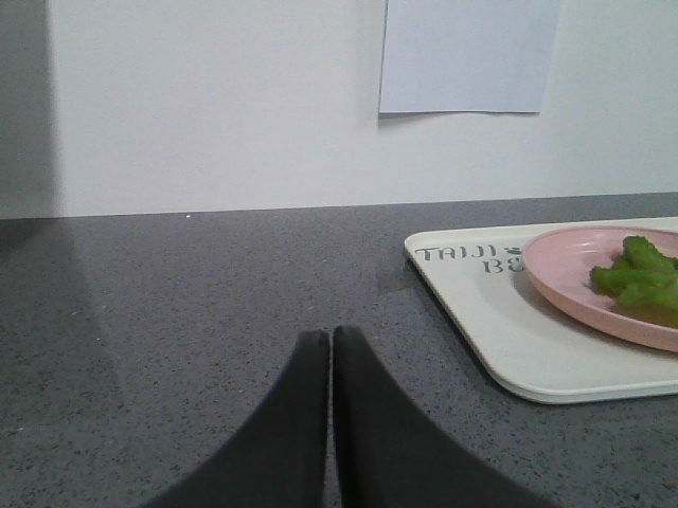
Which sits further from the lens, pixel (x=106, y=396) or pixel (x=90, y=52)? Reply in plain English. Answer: Seen from the camera, of pixel (x=90, y=52) and pixel (x=106, y=396) the further one is pixel (x=90, y=52).
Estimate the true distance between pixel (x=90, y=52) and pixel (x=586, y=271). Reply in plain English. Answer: The Euclidean distance from pixel (x=90, y=52) to pixel (x=586, y=271) measures 58 centimeters.
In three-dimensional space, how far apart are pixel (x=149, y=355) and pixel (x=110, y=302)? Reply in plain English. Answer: Between pixel (x=149, y=355) and pixel (x=110, y=302), the distance is 10 centimeters.
